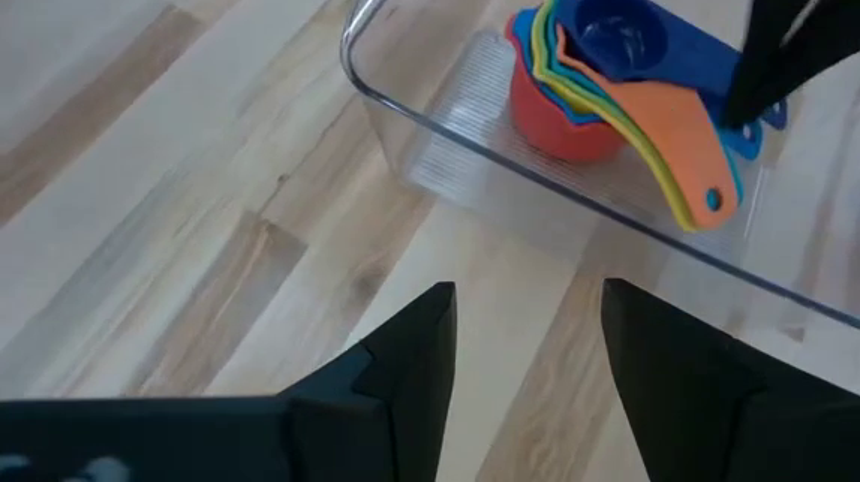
the basket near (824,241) along-axis offset from the fingertips - 7.2 inches
